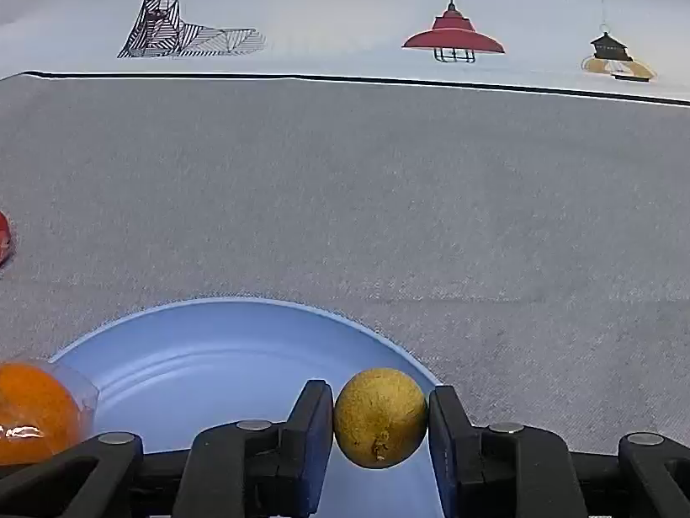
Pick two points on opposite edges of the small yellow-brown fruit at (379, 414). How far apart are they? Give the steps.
Physical size ≈ 2.4 cm
Edge pixels: (379, 368), (379, 468)
Size in pixels = 468 − 368 = 100 px
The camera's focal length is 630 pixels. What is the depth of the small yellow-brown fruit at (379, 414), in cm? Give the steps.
Distance = focal length × physical size / size in pixels = 630 × 2.4 / 100 = 15.1 cm
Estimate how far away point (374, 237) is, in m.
0.327
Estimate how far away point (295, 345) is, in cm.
26.0
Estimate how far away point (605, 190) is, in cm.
36.1
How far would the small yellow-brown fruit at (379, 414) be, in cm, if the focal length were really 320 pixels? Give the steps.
Distance = focal length × physical size / size in pixels = 320 × 2.4 / 100 = 7.7 cm
